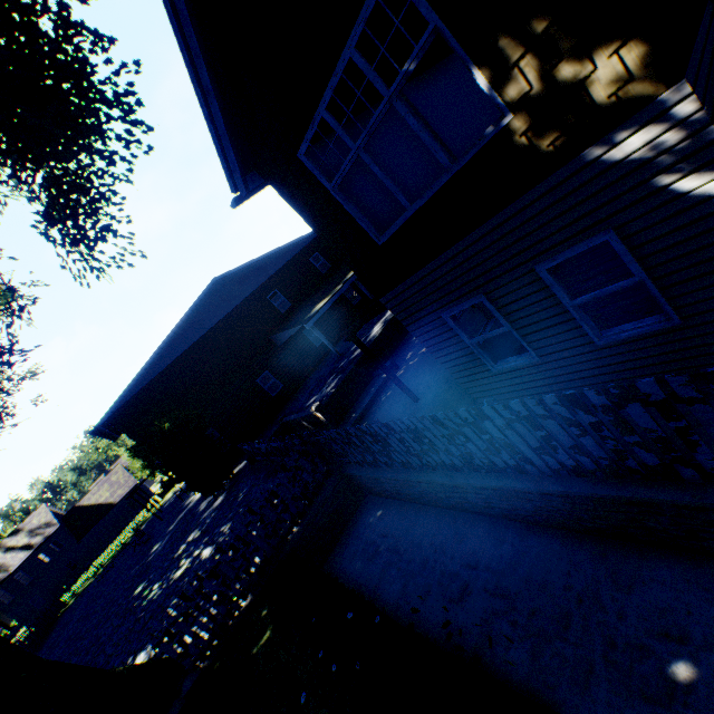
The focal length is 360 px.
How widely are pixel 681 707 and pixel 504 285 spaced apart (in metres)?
4.86

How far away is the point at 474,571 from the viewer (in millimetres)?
5312

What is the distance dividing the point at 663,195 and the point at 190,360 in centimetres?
2294

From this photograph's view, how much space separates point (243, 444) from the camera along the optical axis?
53.1 ft

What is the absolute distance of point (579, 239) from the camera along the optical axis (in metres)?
4.55

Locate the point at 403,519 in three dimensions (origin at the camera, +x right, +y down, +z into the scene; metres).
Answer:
(0.97, 3.40, 7.48)

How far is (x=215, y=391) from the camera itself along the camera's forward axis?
22.4m

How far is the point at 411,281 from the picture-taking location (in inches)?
264

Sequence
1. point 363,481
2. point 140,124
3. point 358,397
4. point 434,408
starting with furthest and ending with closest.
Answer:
point 358,397 → point 140,124 → point 434,408 → point 363,481

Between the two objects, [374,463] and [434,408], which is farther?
[434,408]

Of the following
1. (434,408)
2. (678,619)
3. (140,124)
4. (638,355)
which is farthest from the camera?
(140,124)

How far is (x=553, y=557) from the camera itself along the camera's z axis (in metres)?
4.61

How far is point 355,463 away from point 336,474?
3.53 feet

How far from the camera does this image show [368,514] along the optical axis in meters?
8.59

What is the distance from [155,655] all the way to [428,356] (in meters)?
11.9

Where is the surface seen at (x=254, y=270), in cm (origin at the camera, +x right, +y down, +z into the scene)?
(-733, -621, 2562)

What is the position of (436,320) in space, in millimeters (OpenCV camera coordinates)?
(1577, -717, 7059)

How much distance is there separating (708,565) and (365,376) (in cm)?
1298

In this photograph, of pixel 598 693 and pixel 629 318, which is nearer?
pixel 598 693

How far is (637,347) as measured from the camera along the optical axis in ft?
16.9

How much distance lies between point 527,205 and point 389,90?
7.53ft

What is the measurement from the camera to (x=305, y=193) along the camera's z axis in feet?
21.7

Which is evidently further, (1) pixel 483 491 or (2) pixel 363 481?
(2) pixel 363 481
